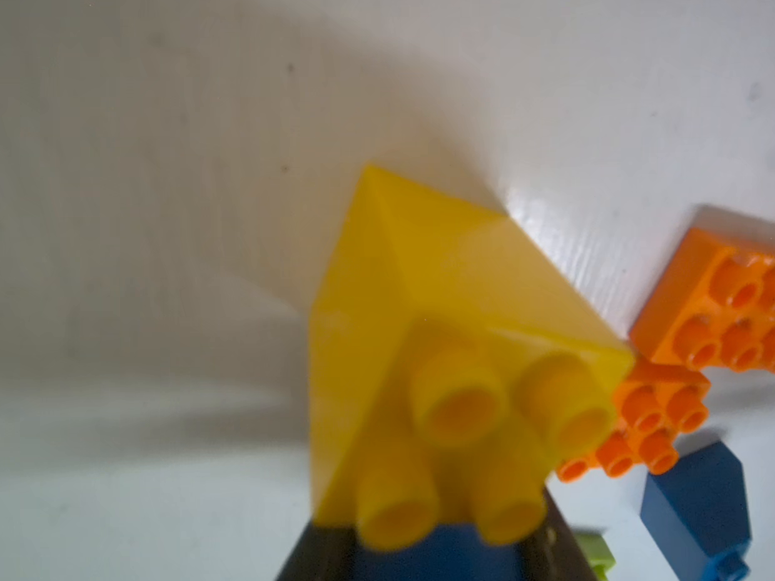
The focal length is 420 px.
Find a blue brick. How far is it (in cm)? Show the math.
Position in the image: (692, 508)
Edges: (663, 554), (747, 507)
Size in the image = √((747 − 663)² + (554 − 507)²) = 96 px
Actual size ≈ 3.3 cm
Depth = focal length × actual size ÷ size in the image = 420 × 3.3 ÷ 96 = 14.4 cm
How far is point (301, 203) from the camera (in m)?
0.070
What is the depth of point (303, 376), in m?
0.089
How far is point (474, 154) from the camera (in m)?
0.074
